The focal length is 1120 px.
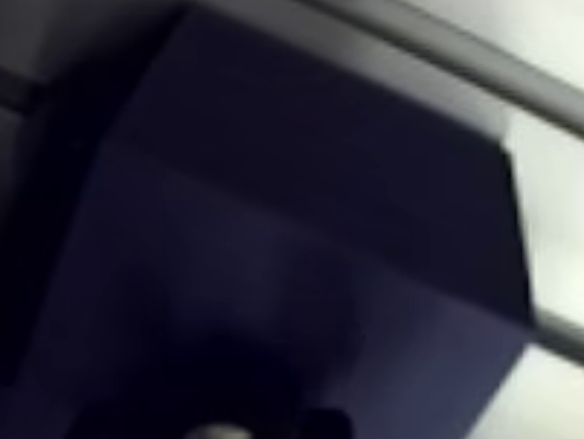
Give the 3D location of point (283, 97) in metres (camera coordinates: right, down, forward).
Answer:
(-0.002, -0.023, 0.206)

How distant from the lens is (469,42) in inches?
9.25

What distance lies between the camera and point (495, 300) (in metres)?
0.17

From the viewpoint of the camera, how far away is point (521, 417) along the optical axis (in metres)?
0.27

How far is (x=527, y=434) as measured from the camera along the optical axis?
0.27 m

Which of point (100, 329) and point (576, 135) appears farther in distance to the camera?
point (576, 135)

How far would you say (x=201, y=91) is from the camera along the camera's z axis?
192 millimetres

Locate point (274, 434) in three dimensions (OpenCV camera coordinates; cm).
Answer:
(-0.3, 3.5, 18.0)

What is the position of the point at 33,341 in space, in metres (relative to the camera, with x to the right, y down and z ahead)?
(-0.043, 0.020, 0.182)

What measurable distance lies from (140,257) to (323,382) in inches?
1.40

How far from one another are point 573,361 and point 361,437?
0.09 meters

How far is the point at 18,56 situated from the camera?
0.24 meters

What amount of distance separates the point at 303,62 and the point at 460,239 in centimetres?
5.8

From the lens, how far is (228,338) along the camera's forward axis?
17.7cm

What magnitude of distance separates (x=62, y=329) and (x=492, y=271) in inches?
2.81

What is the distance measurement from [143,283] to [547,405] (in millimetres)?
129

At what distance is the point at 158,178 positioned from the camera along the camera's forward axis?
16.7 cm

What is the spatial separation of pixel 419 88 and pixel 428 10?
0.057 ft

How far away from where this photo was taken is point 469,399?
178 millimetres

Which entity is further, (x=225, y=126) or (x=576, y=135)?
(x=576, y=135)
